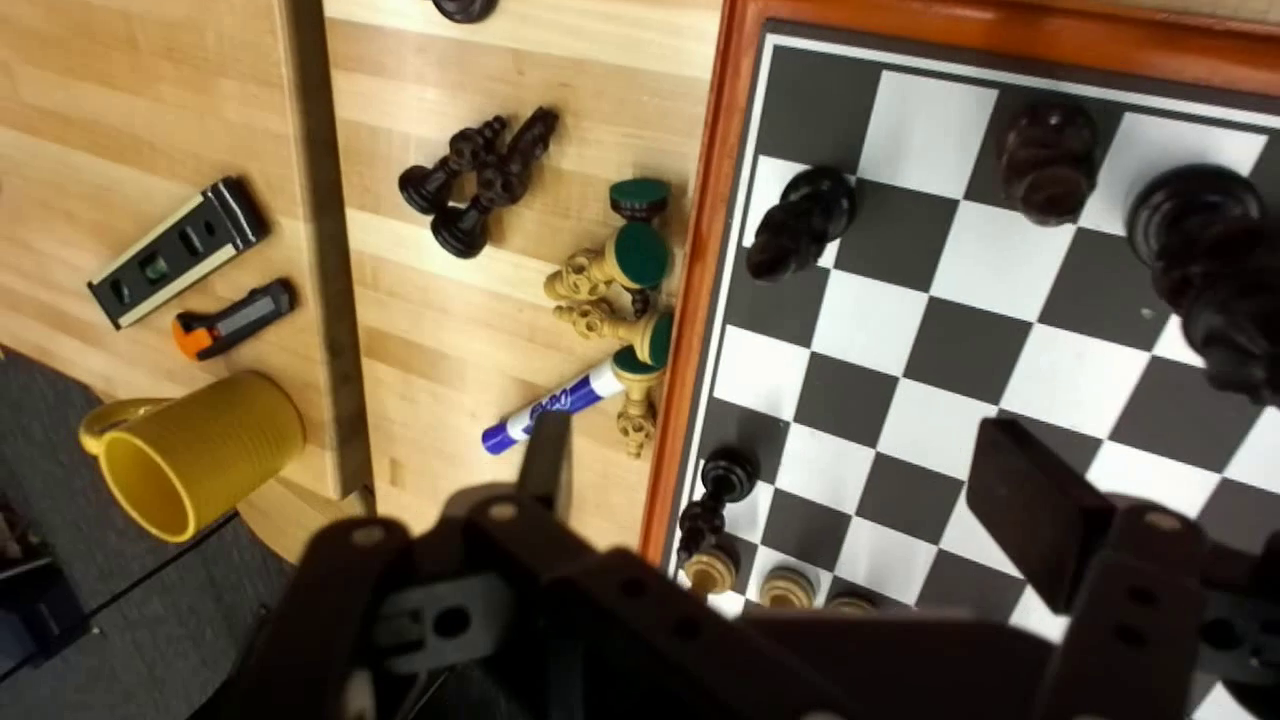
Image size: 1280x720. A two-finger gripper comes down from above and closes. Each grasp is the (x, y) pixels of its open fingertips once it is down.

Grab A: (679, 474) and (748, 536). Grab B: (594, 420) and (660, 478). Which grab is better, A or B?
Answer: A

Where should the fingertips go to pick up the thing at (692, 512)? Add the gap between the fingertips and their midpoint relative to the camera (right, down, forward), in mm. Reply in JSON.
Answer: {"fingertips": [[648, 475], [768, 550]], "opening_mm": 65, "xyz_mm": [31, 71, 344]}

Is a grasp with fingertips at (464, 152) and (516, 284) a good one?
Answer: No

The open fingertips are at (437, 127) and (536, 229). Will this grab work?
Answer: Yes

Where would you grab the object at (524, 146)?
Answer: [[449, 119], [540, 214]]

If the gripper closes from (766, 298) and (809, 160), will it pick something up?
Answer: Yes

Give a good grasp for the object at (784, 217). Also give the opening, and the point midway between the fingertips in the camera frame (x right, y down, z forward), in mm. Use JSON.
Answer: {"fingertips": [[772, 303], [818, 159]], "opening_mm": 54, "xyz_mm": [53, -43, 253]}

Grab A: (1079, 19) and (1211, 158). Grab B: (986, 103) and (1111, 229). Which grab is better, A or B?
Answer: B

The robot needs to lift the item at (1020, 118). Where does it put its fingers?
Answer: [[963, 169], [1137, 147]]

